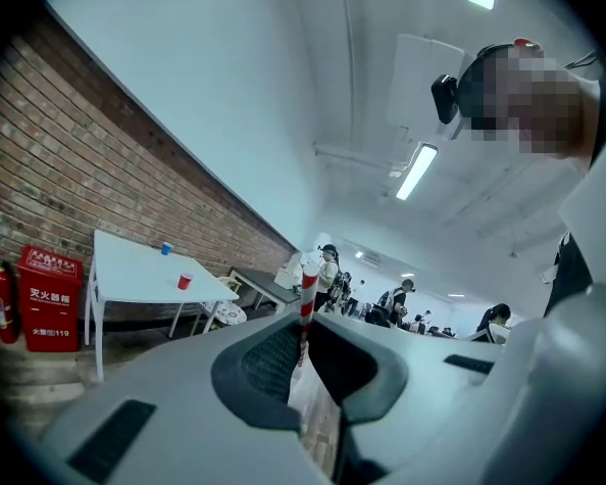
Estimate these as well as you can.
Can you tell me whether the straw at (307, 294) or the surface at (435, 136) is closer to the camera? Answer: straw at (307, 294)
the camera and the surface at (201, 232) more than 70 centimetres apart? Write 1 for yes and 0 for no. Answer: 1
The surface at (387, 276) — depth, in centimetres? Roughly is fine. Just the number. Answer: 437
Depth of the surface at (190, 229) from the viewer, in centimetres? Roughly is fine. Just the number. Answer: 114
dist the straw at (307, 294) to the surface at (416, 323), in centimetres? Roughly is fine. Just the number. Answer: 526
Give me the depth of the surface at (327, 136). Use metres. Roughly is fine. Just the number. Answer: 2.28
